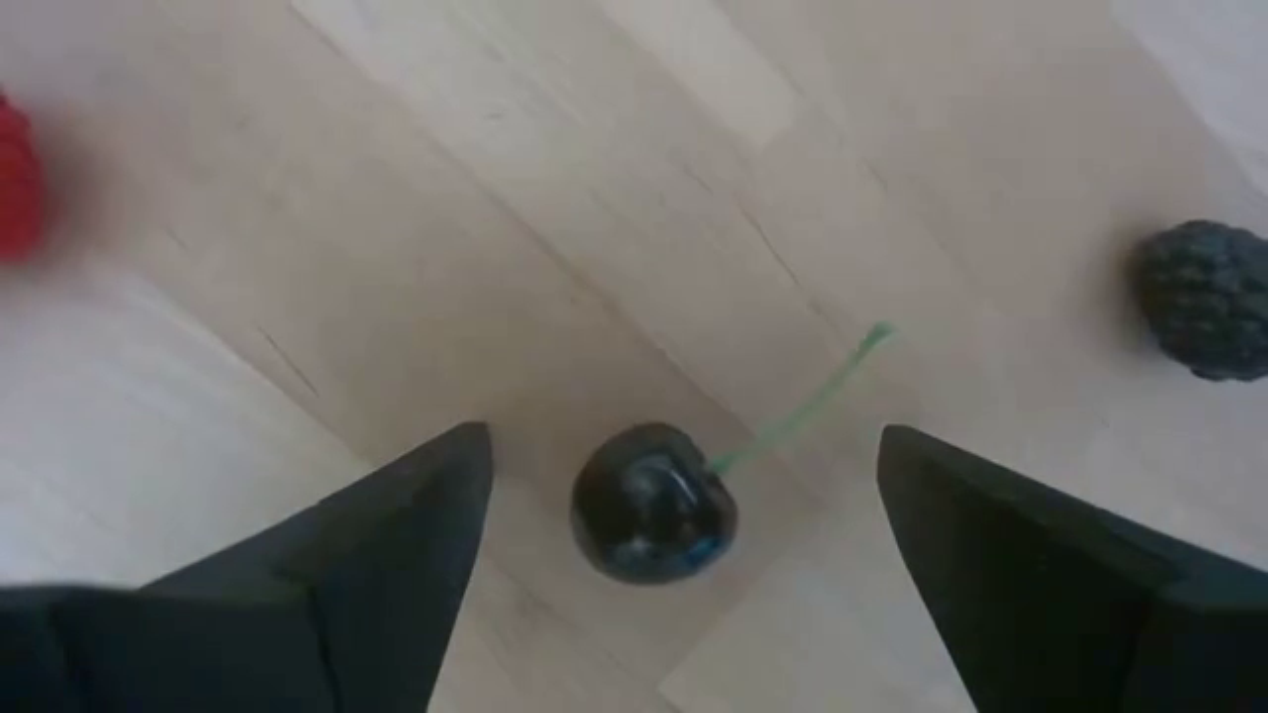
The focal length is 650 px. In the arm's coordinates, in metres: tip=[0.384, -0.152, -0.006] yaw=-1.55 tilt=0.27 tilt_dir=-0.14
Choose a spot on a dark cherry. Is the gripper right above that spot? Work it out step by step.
Dark cherry: pixel (654, 504)
Where the gripper would land: (700, 468)
Gap right in the picture ≈ -0.008 m
Gap up in the picture ≈ -0.004 m
Picture right, in the arm's axes = (cos(yaw), sin(yaw)) = (cos(-1.55), sin(-1.55)) = (0.021, -1.000)
Picture up, in the arm's axes = (-sin(yaw), cos(yaw)) = (1.000, 0.021)
Move = gap right × picture right + gap up × picture up = -0.008 × (0.021, -1.000) + (-0.004) × (1.000, 0.021) = (-0.004, 0.008) m
Target = tip + move = (0.384, -0.152) + (-0.004, 0.008) = (0.380, -0.144) m
Length of the move = √((-0.004)² + 0.008²) = 0.009 m
Lined up (within 0.02 m)? 0.009 < 0.02, so yes
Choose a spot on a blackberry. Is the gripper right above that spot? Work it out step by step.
Blackberry: pixel (1207, 298)
Where the gripper would land: (700, 468)
Gap right in the picture ≈ 0.085 m
Gap up in the picture ≈ 0.029 m
Picture right, in the arm's axes = (cos(yaw), sin(yaw)) = (cos(-1.55), sin(-1.55)) = (0.021, -1.000)
Picture up, in the arm's axes = (-sin(yaw), cos(yaw)) = (1.000, 0.021)
Move = gap right × picture right + gap up × picture up = 0.085 × (0.021, -1.000) + 0.029 × (1.000, 0.021) = (0.031, -0.084) m
Target = tip + move = (0.384, -0.152) + (0.031, -0.084) = (0.415, -0.236) m
Length of the move = √(0.031² + (-0.084)²) = 0.090 m
Lined up (within 0.02 m)? 0.090 ≥ 0.02, so no
